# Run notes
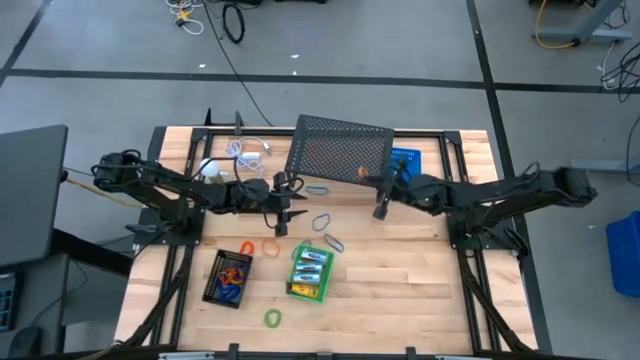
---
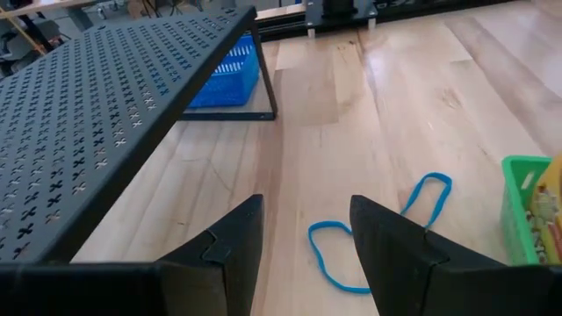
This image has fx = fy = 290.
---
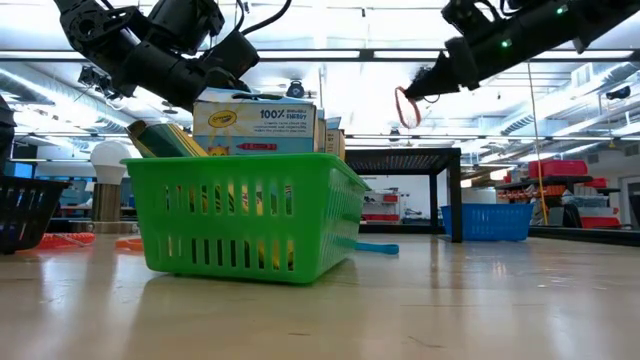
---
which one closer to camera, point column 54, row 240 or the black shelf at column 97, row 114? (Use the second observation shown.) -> Point column 54, row 240
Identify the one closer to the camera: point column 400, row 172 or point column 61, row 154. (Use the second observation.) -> Point column 61, row 154
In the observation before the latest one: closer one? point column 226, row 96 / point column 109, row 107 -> Point column 109, row 107
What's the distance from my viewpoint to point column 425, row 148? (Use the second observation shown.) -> 0.286 m
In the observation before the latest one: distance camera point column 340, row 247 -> 0.233 m
